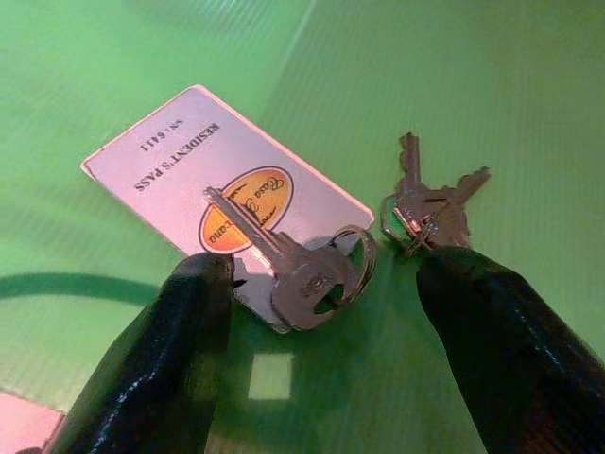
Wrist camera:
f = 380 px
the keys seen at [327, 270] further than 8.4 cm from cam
Yes.
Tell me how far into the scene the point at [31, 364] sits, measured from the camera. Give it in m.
0.10 m.
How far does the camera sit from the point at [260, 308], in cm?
11 cm.
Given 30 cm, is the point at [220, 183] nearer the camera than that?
Yes.
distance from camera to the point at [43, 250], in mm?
116 mm.
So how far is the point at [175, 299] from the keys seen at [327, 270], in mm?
56 mm.
